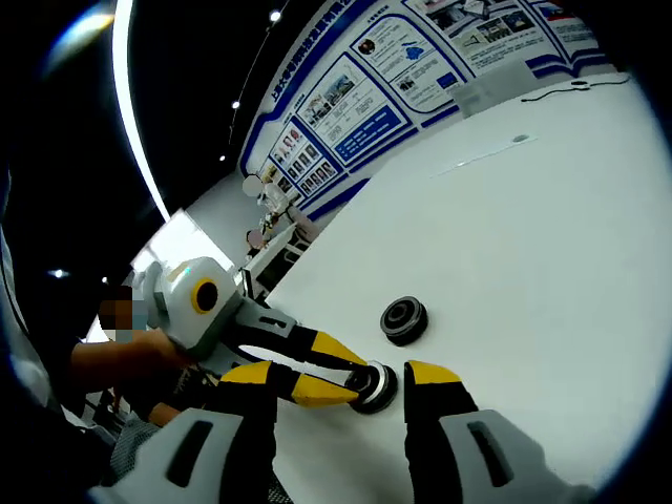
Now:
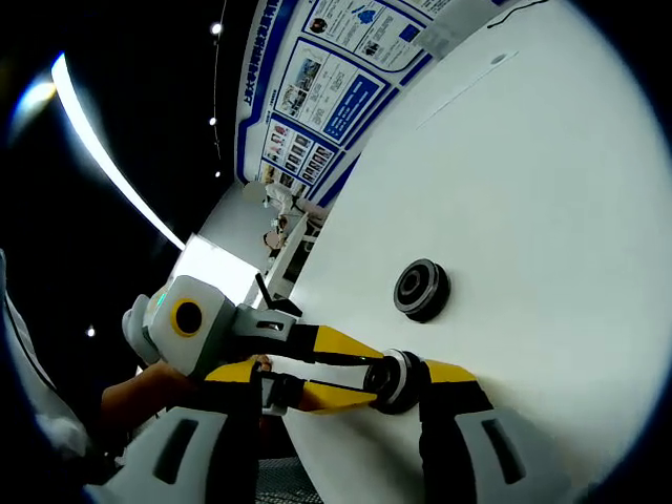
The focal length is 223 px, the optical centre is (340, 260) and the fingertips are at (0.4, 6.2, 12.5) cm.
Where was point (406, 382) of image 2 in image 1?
[383, 388]
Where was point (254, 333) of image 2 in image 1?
[257, 325]
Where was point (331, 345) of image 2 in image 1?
[327, 348]
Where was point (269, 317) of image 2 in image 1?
[272, 315]
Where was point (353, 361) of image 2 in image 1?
[339, 365]
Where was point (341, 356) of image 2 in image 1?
[334, 358]
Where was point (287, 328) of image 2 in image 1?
[289, 327]
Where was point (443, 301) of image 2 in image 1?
[420, 332]
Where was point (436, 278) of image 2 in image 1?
[419, 314]
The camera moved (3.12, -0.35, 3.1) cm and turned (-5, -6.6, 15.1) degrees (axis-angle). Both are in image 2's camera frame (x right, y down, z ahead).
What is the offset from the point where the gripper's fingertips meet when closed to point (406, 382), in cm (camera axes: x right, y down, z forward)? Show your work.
Match in image 1: (383, 388)
Lens distortion: large, but it mostly cancels out here
With the camera's turn undone = (383, 388) rotated by (5, 6.6, -15.1) degrees = (437, 349)
Parallax in y = 349 - 382 = -33 px
Pixels from centre = 349 - 260 = 89 px
Depth = (focal length · move down - pixels from centre · move ahead) / parallax = (223 · (-0.35) - 89 · 3.1) / (-33) = (-78.05 - 275.9) / (-33) = -353.95 / (-33) = 10.7 cm
Right of the camera ≈ 3.7 cm
Down from the camera ≈ 6.9 cm
From the fingertips = (right, down, depth) - fingertips = (3.7, 6.9, 10.7) - (0.4, 6.2, 12.5) = (3.3, 0.7, -1.8) cm
Between the fingers? maybe
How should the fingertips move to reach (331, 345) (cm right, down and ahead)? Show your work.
Match in image 1: (327, 348)
Lens distortion: small
With the camera's turn undone = (327, 348) rotated by (5, 6.6, -15.1) degrees = (373, 324)
Parallax in x = 373 - 331 = 42 px
Pixels from centre = 373 - 340 = 33 px
Depth = (focal length · move right - pixels from centre · move ahead) / parallax = (223 · 3.12 - 33 · 3.1) / 42 = (695.76 - 102.3) / 42 = 593.46 / 42 = 14.1 cm
Right of the camera ≈ -0.6 cm
Down from the camera ≈ 5.7 cm
From the fingertips = (right, down, depth) - fingertips = (-0.6, 5.7, 14.1) - (0.4, 6.2, 12.5) = (-1.0, -0.5, 1.6) cm
Between the fingers? no
